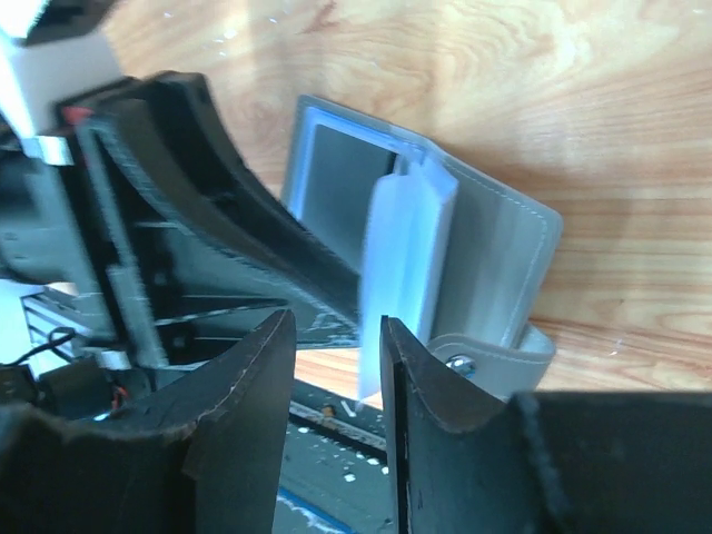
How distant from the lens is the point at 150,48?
33.3cm

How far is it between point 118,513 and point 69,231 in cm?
13.2

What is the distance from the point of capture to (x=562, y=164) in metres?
0.173

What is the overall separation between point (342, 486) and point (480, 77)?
0.819ft

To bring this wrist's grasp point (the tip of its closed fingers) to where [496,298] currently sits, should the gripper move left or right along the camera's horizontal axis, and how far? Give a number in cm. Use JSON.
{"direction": "right", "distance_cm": 6.1}

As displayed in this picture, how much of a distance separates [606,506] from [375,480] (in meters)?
0.274

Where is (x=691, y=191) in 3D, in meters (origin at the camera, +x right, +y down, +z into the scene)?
(0.106, -0.024, 0.150)

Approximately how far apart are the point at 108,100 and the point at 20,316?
0.714 m

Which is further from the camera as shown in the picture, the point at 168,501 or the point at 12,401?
the point at 12,401

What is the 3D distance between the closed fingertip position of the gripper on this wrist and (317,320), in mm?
43

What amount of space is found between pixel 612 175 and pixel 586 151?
0.012 metres

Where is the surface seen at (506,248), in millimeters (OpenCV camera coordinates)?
(58, -7, 184)

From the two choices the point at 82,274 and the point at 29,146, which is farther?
the point at 82,274

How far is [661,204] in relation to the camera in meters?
0.156

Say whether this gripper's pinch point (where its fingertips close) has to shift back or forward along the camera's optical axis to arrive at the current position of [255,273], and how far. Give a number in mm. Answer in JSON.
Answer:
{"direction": "forward", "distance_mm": 32}

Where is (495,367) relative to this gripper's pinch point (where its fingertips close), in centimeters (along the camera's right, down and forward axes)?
(5.7, 1.9, 2.2)

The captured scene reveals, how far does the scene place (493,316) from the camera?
0.186 m

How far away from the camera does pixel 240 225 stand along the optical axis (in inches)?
7.82

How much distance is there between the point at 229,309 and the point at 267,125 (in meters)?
0.129

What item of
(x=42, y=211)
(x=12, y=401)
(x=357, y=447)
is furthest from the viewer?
(x=12, y=401)

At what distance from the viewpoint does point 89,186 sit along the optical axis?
0.153 meters

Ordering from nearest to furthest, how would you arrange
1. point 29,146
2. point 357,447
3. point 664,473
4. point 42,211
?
point 664,473 → point 29,146 → point 42,211 → point 357,447

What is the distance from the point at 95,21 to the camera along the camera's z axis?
0.155m

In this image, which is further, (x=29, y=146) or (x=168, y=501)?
(x=29, y=146)

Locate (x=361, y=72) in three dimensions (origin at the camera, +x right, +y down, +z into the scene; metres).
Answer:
(0.002, -0.091, 0.222)

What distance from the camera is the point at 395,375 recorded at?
3.76 inches

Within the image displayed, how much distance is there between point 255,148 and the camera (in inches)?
11.12
